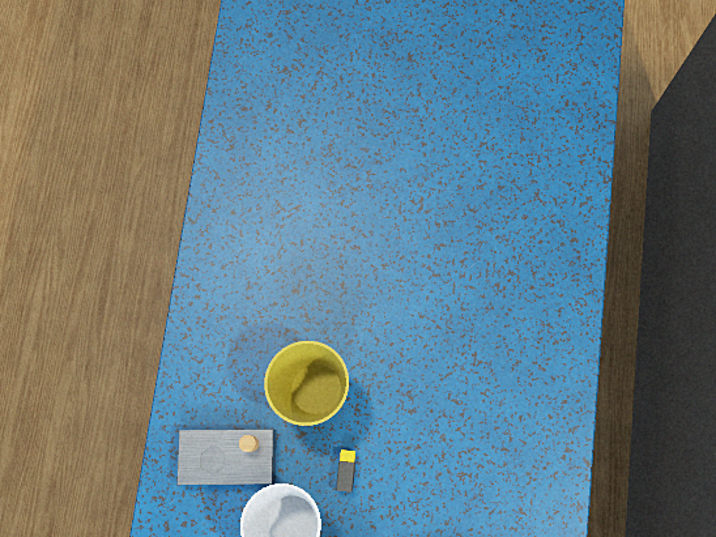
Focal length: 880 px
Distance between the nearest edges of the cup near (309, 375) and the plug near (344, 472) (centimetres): 4 centimeters
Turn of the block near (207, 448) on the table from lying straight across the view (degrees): 0°
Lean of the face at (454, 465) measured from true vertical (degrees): 90°
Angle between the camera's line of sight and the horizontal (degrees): 77°
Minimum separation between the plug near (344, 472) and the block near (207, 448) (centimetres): 7 centimeters
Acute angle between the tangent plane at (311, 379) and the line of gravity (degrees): 90°
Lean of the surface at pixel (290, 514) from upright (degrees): 90°
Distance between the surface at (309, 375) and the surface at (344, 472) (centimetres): 12 centimeters
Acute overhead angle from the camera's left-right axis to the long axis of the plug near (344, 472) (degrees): 84°
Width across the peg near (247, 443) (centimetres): 2 centimeters
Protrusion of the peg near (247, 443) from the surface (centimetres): 2 centimeters
